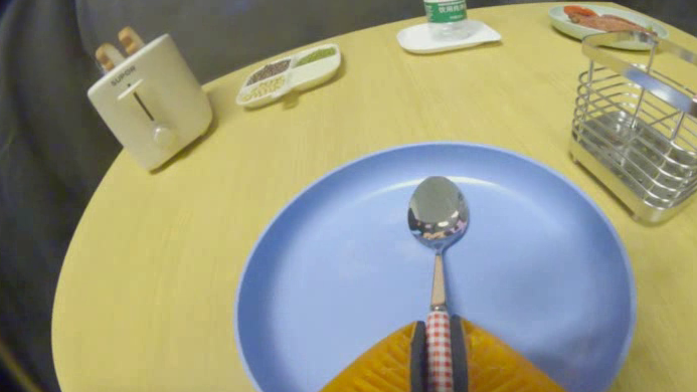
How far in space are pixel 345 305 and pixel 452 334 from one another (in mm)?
69

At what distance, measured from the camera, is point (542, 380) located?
2.98 inches

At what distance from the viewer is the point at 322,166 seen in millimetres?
284

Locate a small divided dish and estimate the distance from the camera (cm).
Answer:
(290, 73), 44.2 cm

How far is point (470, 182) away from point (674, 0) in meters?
1.01

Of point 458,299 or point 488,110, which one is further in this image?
point 488,110

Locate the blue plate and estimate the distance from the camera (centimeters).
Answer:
(335, 274), 19.2 centimeters

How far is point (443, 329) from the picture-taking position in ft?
0.42

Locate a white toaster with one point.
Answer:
(149, 102)

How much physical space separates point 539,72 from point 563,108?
8.6cm

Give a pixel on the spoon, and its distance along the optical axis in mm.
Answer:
(438, 212), 186 mm

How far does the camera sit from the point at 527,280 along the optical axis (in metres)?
0.15

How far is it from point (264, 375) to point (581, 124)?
253 mm

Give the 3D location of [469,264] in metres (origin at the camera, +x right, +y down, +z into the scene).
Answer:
(0.064, 0.044, 0.167)

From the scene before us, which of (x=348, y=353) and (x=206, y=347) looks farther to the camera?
(x=206, y=347)

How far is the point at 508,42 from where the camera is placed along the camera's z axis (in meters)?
0.37

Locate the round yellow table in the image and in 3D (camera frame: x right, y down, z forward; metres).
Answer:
[174, 305], at (-0.146, 0.094, 0.223)

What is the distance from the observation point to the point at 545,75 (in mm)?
288

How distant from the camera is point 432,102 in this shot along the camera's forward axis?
12.12 inches

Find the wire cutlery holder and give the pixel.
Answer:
(647, 144)

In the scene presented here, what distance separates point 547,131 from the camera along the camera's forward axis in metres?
0.23

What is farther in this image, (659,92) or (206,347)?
(206,347)

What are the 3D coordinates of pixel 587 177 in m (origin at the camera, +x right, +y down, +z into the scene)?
(0.163, -0.016, 0.184)
